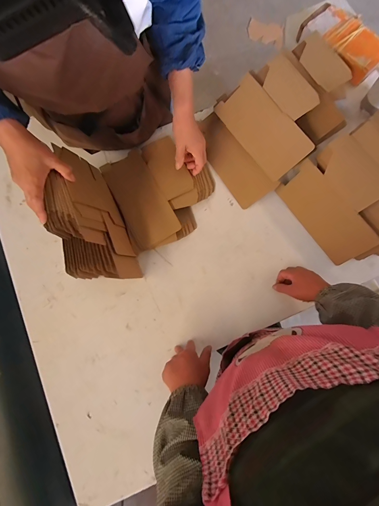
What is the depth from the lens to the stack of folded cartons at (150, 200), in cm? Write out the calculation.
Edges: (119, 211), (209, 170)
Real span parallel to the image plane ≈ 25.3 cm
Span in the image = √((209 − 119)² + (211 − 170)²) = 99 px
Focal length ≈ 260 px
Distance from the camera = focal length × real span / span in the image = 260 × 25.3 / 99 = 66.4 cm
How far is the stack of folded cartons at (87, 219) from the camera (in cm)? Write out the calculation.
Edges: (52, 144), (112, 277)
Real span parallel to the image plane ≈ 32.8 cm
Span in the image = √((112 − 52)² + (277 − 144)²) = 146 px
Distance from the camera = focal length × real span / span in the image = 260 × 32.8 / 146 = 58.4 cm
